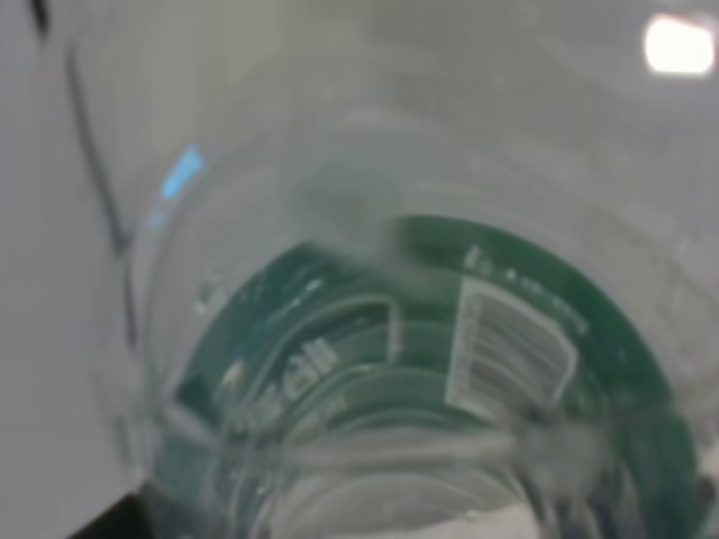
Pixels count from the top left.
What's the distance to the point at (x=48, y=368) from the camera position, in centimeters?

28.0 cm.

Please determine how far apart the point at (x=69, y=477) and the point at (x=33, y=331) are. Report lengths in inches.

2.6 in.

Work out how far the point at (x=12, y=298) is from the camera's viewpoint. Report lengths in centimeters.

26.8 cm.

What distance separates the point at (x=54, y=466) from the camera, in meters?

0.291 m.

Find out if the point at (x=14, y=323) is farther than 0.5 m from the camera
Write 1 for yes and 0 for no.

0

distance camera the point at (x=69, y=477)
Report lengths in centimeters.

29.4 cm.

